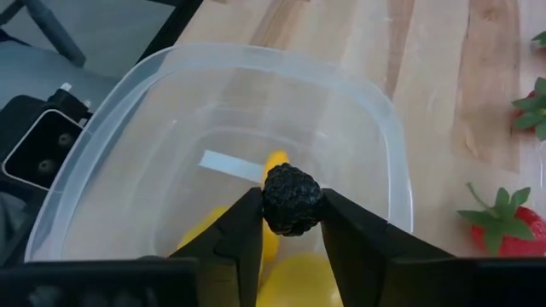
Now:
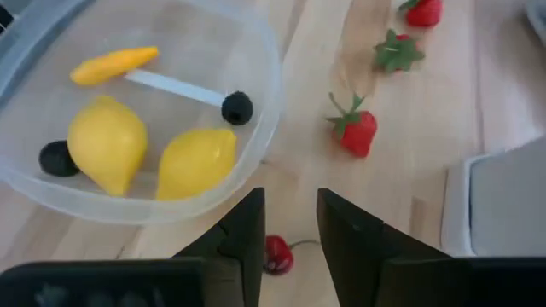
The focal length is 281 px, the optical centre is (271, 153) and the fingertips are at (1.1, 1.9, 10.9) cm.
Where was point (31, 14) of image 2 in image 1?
[105, 105]
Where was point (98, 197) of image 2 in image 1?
out of view
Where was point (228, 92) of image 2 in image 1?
[321, 186]
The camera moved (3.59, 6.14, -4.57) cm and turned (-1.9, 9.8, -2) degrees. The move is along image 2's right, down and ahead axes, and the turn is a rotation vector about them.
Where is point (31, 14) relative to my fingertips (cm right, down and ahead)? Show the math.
Match in image 1: (105, 105)
Lens distortion: small
Corrected for the turn = (105, 105) rotated by (1.9, -9.8, 2) degrees = (33, 81)
Shift in y = 81 − 14 = 67 px
Pixels from centre = 81 − 153 = -72 px
Depth = (focal length × move down − pixels from centre × move ahead) / shift = (281 × 6.14 − (-72) × (-4.57)) / 67 = (1725.34 − 329.04) / 67 = 1396.3 / 67 = 20.8 cm
Right of the camera ≈ -18.0 cm
Down from the camera ≈ -10.4 cm
From the fingertips = (right, down, depth) − fingertips = (-18.0, -10.4, 20.8) − (1.1, 1.9, 10.9) = (-19.1, -12.3, 9.9) cm
Between the fingers? no
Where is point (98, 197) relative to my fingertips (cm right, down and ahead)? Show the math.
Match in image 1: out of view, so can't triangulate
Estimated depth ≈ 14.1 cm
Right of the camera = (x − centre x) × depth / focal length = (98 − 271) × 14.1 / 281 = -8.7 cm
Down from the camera = (y − centre y) × depth / focal length = (197 − 153) × 14.1 / 281 = 2.2 cm
From the fingertips = (right, down, depth) − fingertips = (-8.7, 2.2, 14.1) − (1.1, 1.9, 10.9) = (-9.8, 0.3, 3.2) cm
Between the fingers? no
